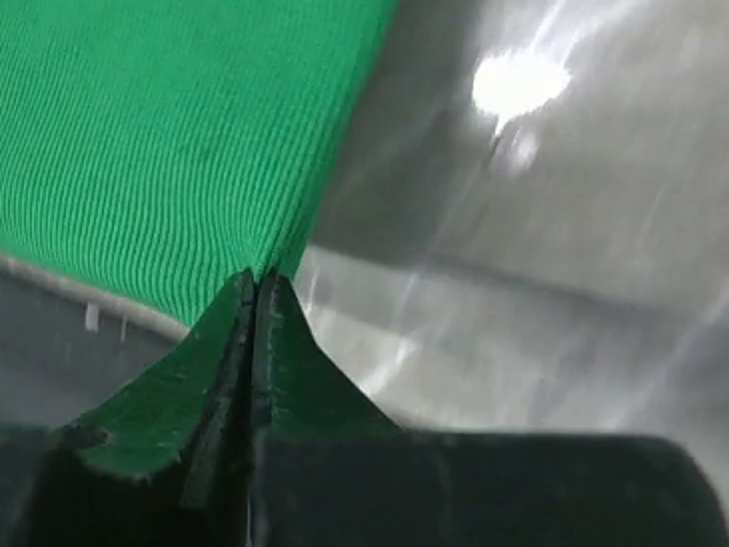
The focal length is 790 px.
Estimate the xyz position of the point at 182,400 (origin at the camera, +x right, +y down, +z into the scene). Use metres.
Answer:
(-0.020, 0.014, 0.087)

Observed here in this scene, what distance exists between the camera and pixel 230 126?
16.3cm

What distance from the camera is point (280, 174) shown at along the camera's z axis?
15.7cm

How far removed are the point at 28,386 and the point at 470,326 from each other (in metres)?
0.17

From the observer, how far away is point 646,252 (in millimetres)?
154

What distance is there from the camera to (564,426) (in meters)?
0.18

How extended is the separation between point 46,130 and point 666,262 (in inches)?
5.54

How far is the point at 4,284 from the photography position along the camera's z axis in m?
0.26

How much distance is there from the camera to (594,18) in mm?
141

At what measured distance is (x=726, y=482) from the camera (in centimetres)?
16.4

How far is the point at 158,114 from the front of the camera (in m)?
0.17

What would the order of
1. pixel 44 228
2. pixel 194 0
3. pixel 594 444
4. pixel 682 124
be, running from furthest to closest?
1. pixel 44 228
2. pixel 194 0
3. pixel 682 124
4. pixel 594 444

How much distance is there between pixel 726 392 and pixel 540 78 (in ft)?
0.23

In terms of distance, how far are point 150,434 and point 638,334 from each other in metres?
0.11

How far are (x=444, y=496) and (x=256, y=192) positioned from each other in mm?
131

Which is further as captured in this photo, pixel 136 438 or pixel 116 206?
pixel 116 206

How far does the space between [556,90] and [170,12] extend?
0.08m

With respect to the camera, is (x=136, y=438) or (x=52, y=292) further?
(x=52, y=292)

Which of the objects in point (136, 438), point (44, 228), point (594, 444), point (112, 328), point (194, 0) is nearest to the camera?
point (594, 444)

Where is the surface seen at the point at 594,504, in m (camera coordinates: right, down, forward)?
(0.009, 0.009, 0.034)

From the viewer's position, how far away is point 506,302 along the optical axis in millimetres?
172

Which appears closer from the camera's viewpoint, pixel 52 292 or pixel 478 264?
pixel 478 264

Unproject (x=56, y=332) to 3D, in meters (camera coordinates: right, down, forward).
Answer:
(-0.101, 0.019, 0.252)
